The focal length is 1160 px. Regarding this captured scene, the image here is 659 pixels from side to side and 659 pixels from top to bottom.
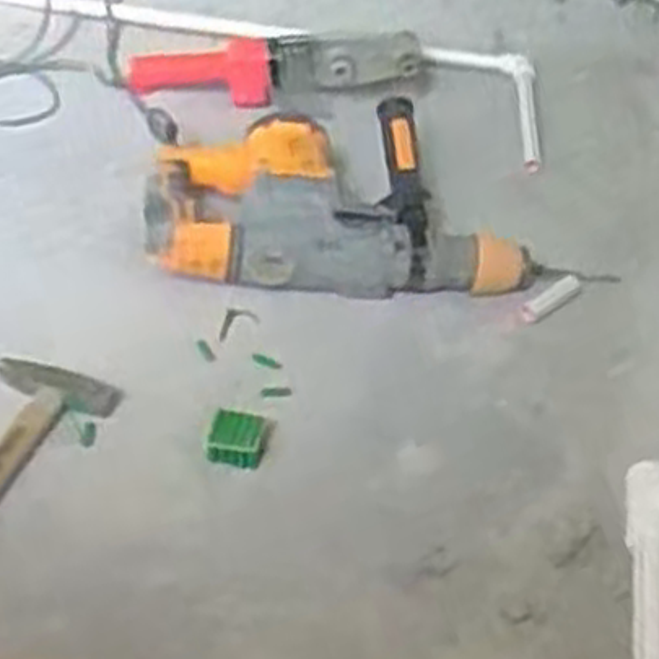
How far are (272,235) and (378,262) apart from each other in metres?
0.10

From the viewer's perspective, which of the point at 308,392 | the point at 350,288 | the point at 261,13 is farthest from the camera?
the point at 261,13

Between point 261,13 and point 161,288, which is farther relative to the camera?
point 261,13

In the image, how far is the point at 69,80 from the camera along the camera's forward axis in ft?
4.50

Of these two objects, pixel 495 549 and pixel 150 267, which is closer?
pixel 495 549

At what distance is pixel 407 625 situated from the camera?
2.704 ft

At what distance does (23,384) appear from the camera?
949 mm

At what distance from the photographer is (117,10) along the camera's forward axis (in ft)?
4.94

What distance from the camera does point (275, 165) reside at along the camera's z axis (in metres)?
1.16

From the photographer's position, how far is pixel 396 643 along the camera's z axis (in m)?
0.81

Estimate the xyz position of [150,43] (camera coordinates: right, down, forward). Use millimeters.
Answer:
(-235, -376, 1542)

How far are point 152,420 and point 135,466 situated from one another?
4.7 cm

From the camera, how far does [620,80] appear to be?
156.0 cm

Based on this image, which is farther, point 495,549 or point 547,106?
point 547,106

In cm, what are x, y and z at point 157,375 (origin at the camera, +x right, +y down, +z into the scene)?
(-14.7, 3.9, 99.1)

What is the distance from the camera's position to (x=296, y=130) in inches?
47.35

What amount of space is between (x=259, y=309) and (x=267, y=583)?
30.6 cm

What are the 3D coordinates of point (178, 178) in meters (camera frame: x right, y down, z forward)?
(-0.148, -0.148, 1.145)

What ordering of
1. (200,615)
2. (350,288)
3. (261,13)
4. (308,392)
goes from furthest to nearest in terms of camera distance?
(261,13), (350,288), (308,392), (200,615)

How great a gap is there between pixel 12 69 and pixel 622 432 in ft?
2.77

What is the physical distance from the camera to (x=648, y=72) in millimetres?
1545

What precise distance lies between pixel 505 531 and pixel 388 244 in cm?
32.5

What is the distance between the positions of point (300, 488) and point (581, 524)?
221 millimetres
